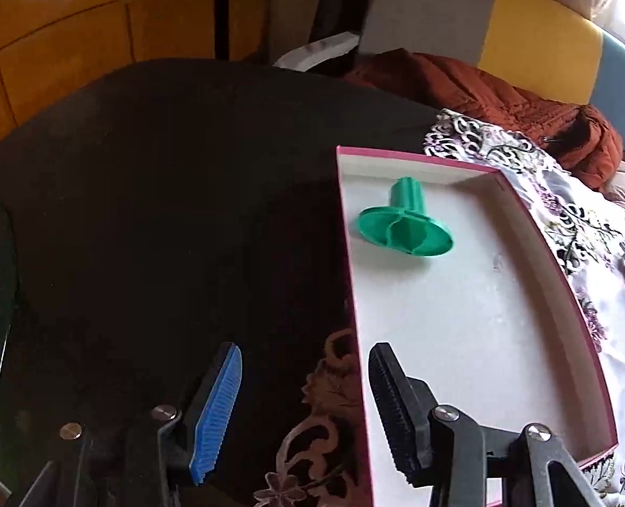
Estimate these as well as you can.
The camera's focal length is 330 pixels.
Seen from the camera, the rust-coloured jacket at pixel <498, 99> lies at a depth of 26.0 inches.
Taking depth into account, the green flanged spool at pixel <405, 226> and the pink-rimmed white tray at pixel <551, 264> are 5.6 inches apart.
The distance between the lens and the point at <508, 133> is 16.0 inches.
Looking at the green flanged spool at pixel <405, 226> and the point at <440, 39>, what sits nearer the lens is the green flanged spool at pixel <405, 226>.
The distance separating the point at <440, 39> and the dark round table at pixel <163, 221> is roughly 37.7 inches.
